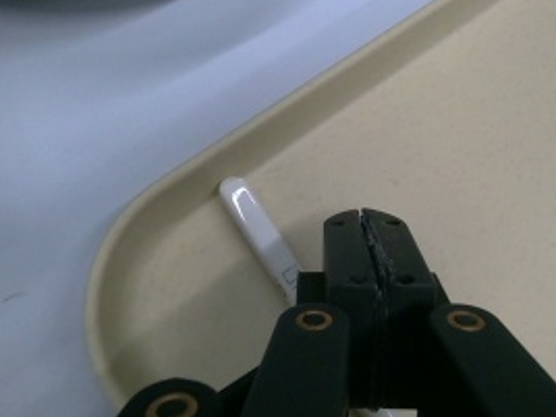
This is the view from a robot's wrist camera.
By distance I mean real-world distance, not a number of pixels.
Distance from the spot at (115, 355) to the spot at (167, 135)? 6.2 cm.
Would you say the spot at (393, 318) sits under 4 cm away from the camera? No.
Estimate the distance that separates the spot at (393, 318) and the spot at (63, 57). 12.6 cm.
